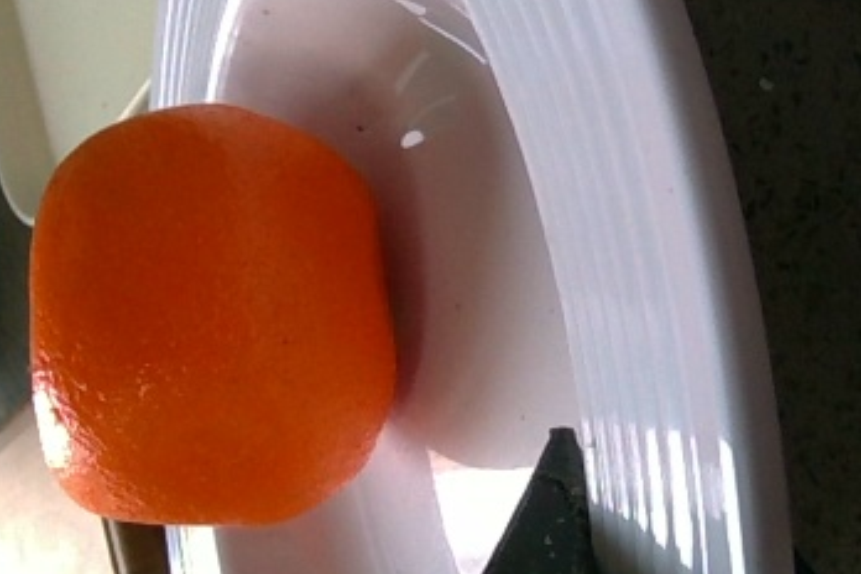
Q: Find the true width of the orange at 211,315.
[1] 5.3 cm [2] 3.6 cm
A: [1] 5.3 cm
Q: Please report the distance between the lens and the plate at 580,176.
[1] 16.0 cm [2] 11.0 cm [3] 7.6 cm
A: [3] 7.6 cm
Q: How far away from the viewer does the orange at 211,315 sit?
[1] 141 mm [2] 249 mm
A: [1] 141 mm
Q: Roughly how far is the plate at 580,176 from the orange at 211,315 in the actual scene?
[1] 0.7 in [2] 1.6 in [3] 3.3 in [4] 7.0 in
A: [3] 3.3 in
